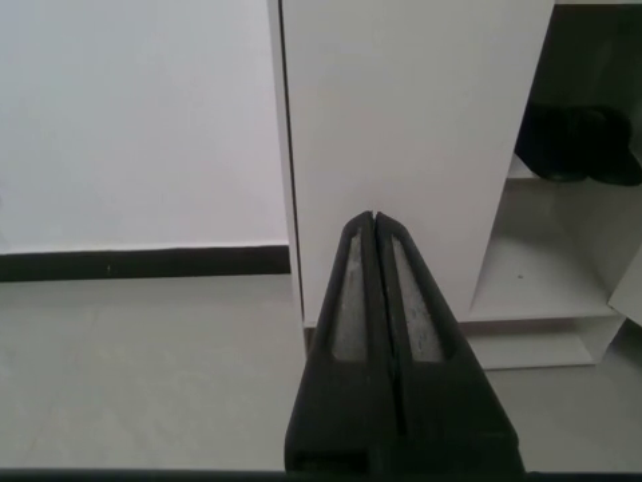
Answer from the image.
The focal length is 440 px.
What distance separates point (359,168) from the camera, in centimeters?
46.4 centimeters

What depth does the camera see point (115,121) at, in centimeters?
71.7 centimeters

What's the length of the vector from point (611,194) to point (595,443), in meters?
0.380 meters

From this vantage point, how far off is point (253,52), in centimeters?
65.5 centimeters

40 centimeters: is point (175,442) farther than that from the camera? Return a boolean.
true

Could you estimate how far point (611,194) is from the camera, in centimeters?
65.4 centimeters

